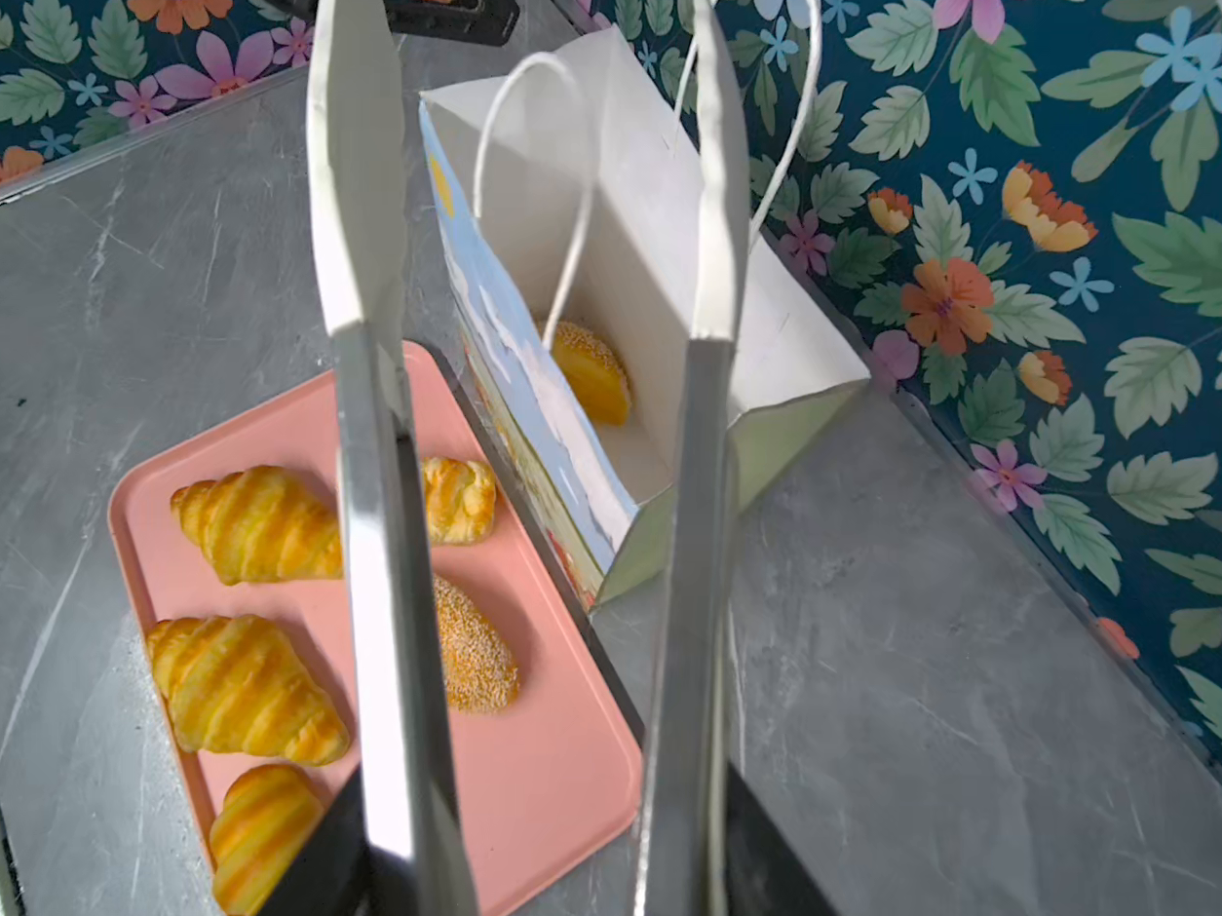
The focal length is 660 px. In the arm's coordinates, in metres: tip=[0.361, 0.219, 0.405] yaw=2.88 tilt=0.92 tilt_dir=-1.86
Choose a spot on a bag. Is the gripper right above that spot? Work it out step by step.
Bag: pixel (594, 492)
Going straight down, the gripper lands at: (508, 761)
Offset right in the picture ≈ 0.035 m
Offset up in the picture ≈ 0.101 m
Picture right, in the arm's axes = (cos(yaw), sin(yaw)) = (cos(2.88), sin(2.88)) = (-0.966, 0.259)
Picture up, in the arm's axes = (-sin(yaw), cos(yaw)) = (-0.259, -0.966)
Move = offset right · picture right + offset up · picture up = 0.035 · (-0.966, 0.259) + 0.101 · (-0.259, -0.966) = (-0.060, -0.089) m
Goal = tip + move = (0.361, 0.219) + (-0.060, -0.089) = (0.301, 0.130) m
Distance to move = √((-0.060)² + (-0.089)²) = 0.107 m
Lined up (within 0.02 m)? 0.107 ≥ 0.02, so no
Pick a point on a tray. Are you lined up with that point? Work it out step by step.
Tray: pixel (549, 764)
Going straight down, the gripper lands at: (508, 761)
Offset right in the picture ≈ 0.027 m
Offset up in the picture ≈ -0.002 m
Picture right, in the arm's axes = (cos(yaw), sin(yaw)) = (cos(2.88), sin(2.88)) = (-0.966, 0.259)
Picture up, in the arm's axes = (-sin(yaw), cos(yaw)) = (-0.259, -0.966)
Move = offset right · picture right + offset up · picture up = 0.027 · (-0.966, 0.259) + (-0.002) · (-0.259, -0.966) = (-0.026, 0.009) m
Goal = tip + move = (0.361, 0.219) + (-0.026, 0.009) = (0.335, 0.228) m
Distance to move = √((-0.026)² + 0.009²) = 0.028 m
Lined up (within 0.02 m)? 0.028 ≥ 0.02, so no
